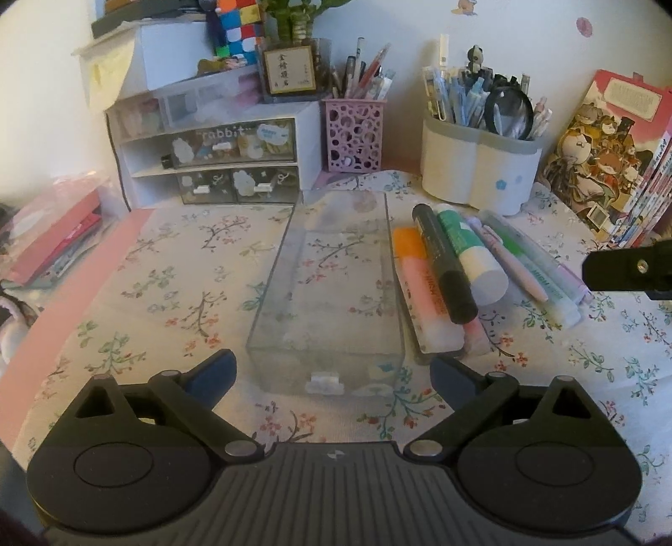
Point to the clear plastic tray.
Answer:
(336, 294)

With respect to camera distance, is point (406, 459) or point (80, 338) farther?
point (80, 338)

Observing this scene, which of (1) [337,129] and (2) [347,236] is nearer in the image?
(2) [347,236]

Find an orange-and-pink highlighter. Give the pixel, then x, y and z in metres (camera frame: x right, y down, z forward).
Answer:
(420,294), at (0.055, 0.007, 0.198)

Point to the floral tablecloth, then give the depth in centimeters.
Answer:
(176, 269), 24.7 centimeters

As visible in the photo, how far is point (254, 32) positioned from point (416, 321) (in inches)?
13.87

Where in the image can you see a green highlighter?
[534, 276]

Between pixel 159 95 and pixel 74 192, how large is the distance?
36.4 cm

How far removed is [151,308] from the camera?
0.215 meters

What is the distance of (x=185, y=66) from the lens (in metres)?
0.240

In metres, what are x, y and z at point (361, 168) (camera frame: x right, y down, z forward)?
(0.033, -0.144, 0.379)

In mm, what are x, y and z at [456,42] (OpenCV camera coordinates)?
(155, -306, 291)

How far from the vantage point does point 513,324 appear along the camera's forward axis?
19.5 cm

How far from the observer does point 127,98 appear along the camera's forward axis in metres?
0.219

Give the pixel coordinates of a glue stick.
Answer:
[470, 251]

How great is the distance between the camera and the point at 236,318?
204 millimetres

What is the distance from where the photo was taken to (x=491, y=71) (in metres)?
0.234

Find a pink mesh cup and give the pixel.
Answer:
[355, 134]

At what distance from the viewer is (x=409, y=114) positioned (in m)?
0.371

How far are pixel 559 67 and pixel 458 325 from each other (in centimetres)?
41.4

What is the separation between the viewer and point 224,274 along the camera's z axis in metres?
0.239

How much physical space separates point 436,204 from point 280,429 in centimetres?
27.3

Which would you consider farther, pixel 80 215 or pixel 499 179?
pixel 80 215
